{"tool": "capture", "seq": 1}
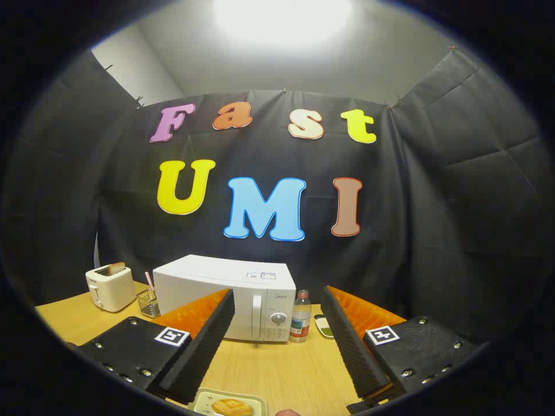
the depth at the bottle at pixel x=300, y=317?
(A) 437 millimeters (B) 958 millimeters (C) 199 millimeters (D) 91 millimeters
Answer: (A) 437 millimeters
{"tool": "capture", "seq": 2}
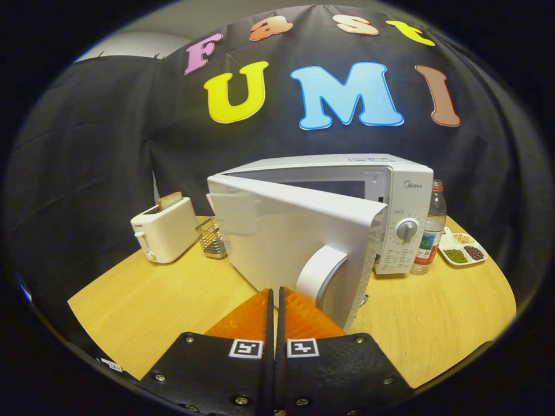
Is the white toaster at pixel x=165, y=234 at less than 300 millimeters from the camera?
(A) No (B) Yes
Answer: (A) No
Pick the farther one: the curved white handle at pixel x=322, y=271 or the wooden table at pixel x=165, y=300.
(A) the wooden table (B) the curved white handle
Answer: (A) the wooden table
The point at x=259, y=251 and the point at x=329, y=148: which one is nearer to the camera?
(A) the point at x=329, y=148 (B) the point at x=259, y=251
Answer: (B) the point at x=259, y=251
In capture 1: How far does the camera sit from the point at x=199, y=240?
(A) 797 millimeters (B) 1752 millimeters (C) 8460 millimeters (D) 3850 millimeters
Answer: (A) 797 millimeters
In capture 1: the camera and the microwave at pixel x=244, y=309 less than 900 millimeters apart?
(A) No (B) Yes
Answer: (B) Yes
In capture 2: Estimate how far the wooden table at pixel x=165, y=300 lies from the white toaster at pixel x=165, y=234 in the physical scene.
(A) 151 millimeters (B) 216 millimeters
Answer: (B) 216 millimeters
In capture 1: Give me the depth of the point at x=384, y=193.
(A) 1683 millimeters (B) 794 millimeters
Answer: (B) 794 millimeters
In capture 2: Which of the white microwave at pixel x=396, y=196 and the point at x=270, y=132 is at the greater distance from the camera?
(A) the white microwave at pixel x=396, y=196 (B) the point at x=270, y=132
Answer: (B) the point at x=270, y=132
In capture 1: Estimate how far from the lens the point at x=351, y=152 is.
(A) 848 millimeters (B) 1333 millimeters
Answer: (A) 848 millimeters
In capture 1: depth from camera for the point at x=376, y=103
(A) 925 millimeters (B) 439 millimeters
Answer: (A) 925 millimeters
